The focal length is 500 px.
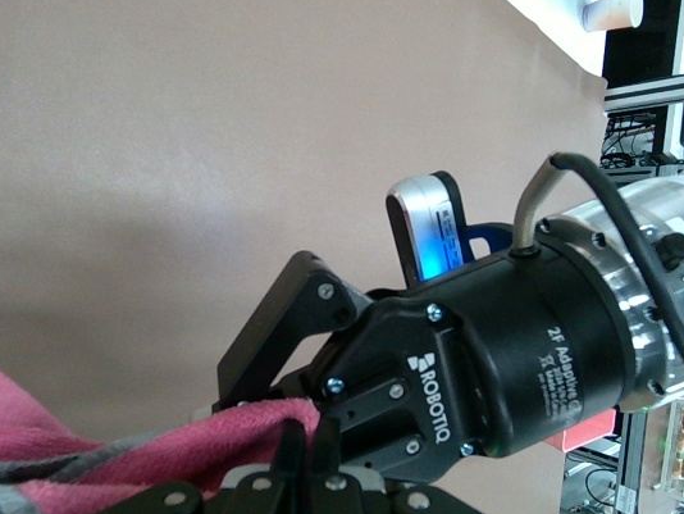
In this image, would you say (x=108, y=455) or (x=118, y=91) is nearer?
(x=108, y=455)

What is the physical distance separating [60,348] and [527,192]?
33.9cm

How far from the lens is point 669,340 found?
7.41 inches

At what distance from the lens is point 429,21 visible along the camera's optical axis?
24.86 inches

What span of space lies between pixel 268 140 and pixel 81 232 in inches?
7.44

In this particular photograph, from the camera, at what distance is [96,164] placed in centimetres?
37.4

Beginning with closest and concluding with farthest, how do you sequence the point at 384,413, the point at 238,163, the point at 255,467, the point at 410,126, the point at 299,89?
the point at 255,467
the point at 384,413
the point at 238,163
the point at 299,89
the point at 410,126

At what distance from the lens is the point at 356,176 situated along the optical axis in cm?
55.8

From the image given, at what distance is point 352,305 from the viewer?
0.181 meters

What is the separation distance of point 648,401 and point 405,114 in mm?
474

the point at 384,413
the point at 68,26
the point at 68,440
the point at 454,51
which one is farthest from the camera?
the point at 454,51

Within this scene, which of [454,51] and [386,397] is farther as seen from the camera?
[454,51]

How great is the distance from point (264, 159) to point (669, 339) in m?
0.370

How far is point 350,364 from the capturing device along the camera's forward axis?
18.1cm

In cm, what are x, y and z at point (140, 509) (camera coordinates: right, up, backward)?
(-4.3, -5.4, -10.4)

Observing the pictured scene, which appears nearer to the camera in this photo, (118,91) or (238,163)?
(118,91)

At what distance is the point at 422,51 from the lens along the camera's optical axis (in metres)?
0.623

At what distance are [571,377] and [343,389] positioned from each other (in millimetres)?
87

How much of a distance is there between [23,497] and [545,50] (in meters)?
0.928

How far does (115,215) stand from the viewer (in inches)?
15.14

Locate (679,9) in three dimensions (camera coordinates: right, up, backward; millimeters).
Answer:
(954, 698, -1423)

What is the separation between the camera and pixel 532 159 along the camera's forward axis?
0.833 m

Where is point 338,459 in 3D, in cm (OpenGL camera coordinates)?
(-0.1, -5.5, -13.3)
